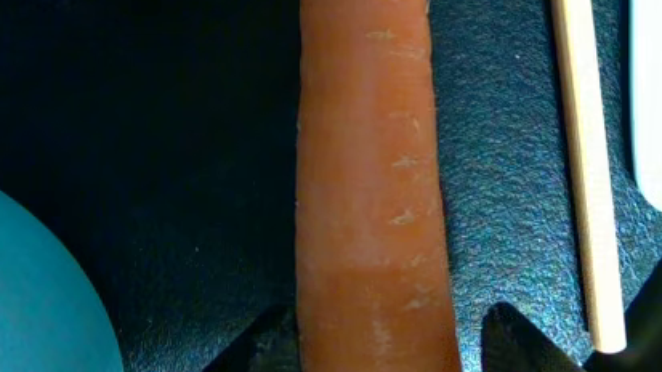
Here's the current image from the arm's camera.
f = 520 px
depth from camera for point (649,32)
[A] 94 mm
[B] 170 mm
[A] 94 mm
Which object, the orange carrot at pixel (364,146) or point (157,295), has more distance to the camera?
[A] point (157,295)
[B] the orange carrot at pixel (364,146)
[A] point (157,295)
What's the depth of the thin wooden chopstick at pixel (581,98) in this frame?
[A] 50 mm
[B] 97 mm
[B] 97 mm
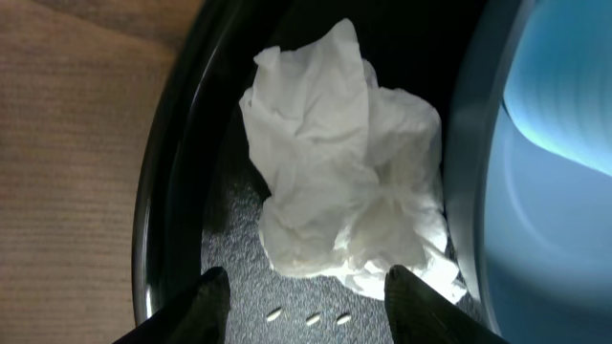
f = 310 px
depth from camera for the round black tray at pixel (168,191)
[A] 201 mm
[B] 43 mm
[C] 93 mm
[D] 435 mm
[C] 93 mm
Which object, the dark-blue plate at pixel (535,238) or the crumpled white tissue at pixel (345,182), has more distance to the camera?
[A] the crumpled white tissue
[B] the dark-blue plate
[B] the dark-blue plate
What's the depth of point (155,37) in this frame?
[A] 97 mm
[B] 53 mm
[A] 97 mm
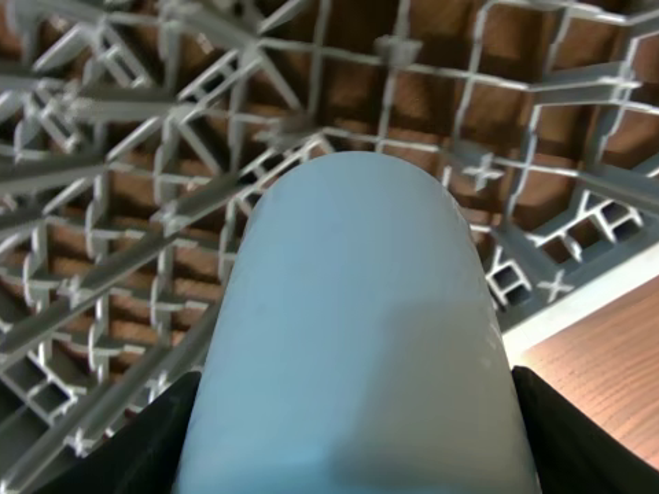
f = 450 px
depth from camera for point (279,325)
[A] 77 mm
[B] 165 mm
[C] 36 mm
[A] 77 mm
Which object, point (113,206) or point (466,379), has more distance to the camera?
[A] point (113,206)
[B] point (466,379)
[A] point (113,206)
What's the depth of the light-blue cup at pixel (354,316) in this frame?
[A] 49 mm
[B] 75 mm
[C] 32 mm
[B] 75 mm
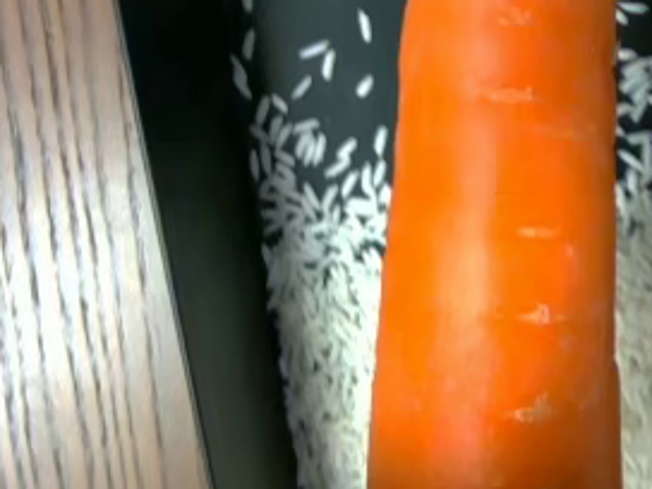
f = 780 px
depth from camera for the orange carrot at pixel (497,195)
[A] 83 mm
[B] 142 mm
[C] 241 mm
[A] 83 mm
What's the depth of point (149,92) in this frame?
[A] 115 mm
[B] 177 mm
[B] 177 mm
